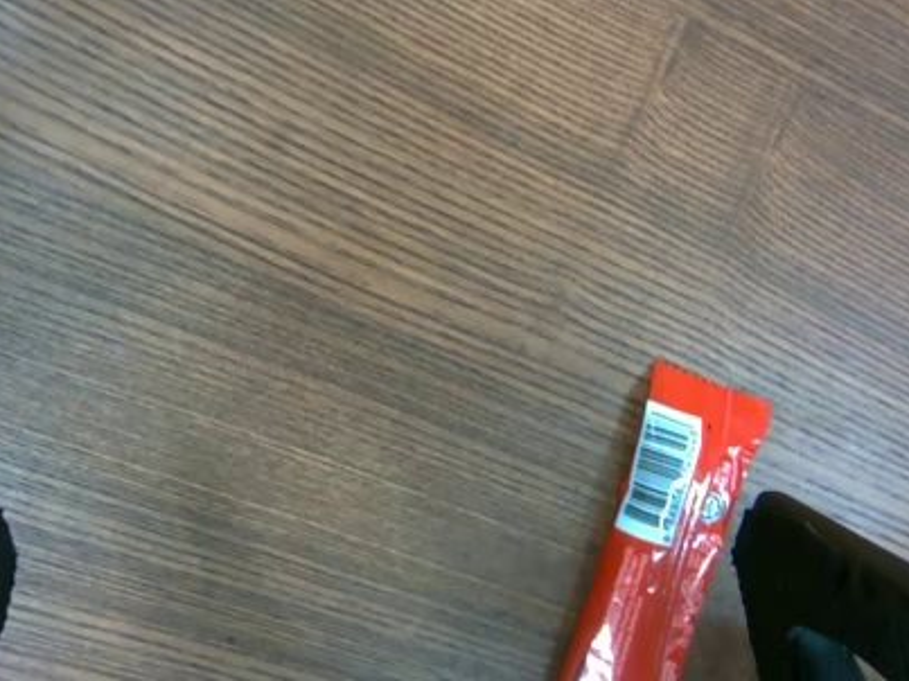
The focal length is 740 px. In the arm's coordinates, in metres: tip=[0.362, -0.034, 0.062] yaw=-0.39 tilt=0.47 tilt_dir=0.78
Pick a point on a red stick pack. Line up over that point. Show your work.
Red stick pack: at (704, 422)
Where the gripper would land: (312, 414)
Offset right in the image ≈ 0.098 m
Offset up in the image ≈ -0.005 m
Image right, in the arm's axes = (cos(yaw), sin(yaw)) = (cos(-0.39), sin(-0.39)) = (0.925, -0.380)
Image up, in the arm's axes = (-sin(yaw), cos(yaw)) = (0.380, 0.925)
Move = offset right × image right + offset up × image up = 0.098 × (0.925, -0.380) + (-0.005) × (0.380, 0.925) = (0.089, -0.042) m
New position = tip + move = (0.362, -0.034) + (0.089, -0.042) = (0.451, -0.076) m
Length of the move = √(0.089² + (-0.042)²) = 0.098 m
Lined up to begin with (within 0.02 m)? 0.098 ≥ 0.02, so no
